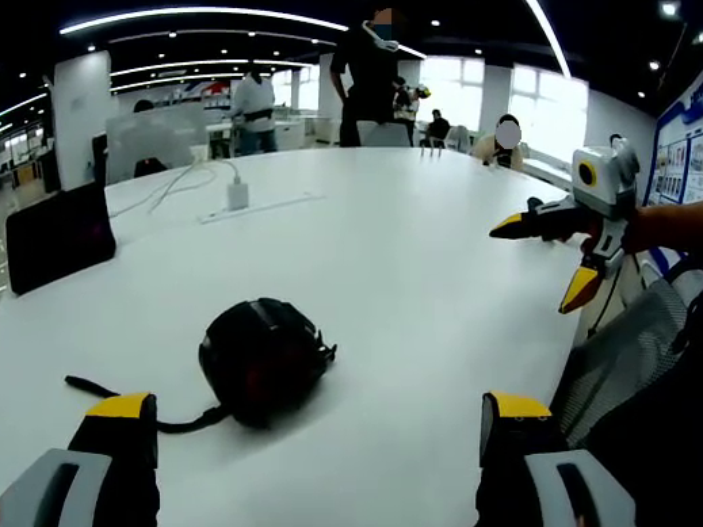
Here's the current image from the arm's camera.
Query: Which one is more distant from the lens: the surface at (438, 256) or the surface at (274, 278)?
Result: the surface at (438, 256)
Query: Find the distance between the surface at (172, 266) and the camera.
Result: 14.5 inches
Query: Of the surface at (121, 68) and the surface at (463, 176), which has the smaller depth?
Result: the surface at (463, 176)
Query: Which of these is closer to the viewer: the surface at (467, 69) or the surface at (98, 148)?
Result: the surface at (98, 148)
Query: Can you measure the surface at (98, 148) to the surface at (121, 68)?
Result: 105.2 inches
